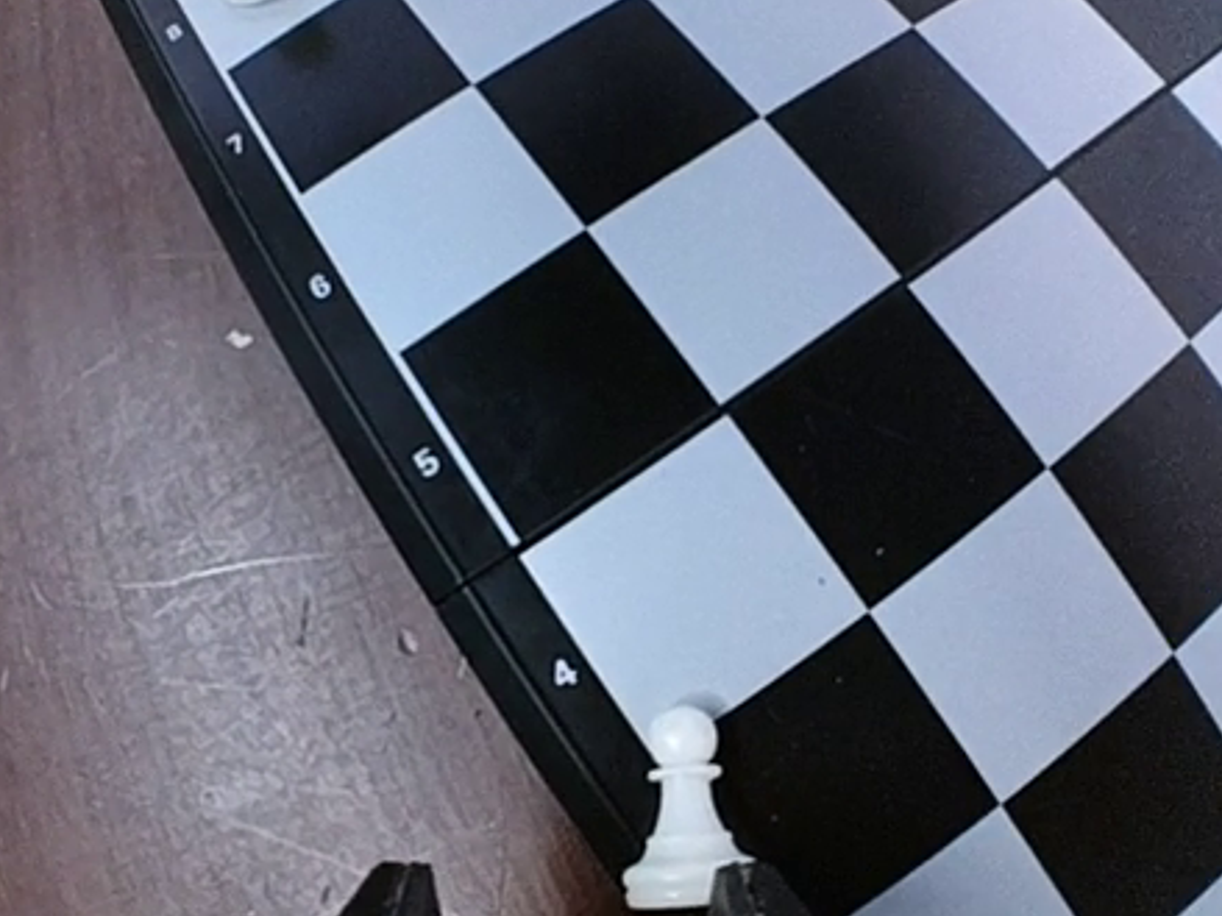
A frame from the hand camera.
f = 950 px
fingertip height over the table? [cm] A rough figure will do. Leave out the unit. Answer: 3
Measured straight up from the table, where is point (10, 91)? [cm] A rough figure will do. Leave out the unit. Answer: 0
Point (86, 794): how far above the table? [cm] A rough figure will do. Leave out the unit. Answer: 0
